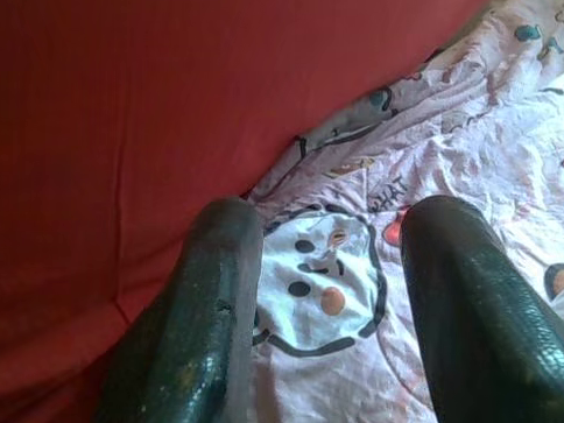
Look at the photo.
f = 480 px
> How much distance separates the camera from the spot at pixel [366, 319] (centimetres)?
45.9 centimetres.
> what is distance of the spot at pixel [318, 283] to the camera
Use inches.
Looks like 19.4 inches.
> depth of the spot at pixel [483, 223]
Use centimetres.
Around 8.3 centimetres.
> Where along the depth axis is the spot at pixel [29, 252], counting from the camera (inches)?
It's about 12.5 inches away.
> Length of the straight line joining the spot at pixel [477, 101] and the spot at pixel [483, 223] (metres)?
Around 0.696 metres, point to point.
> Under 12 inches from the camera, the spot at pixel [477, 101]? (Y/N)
N
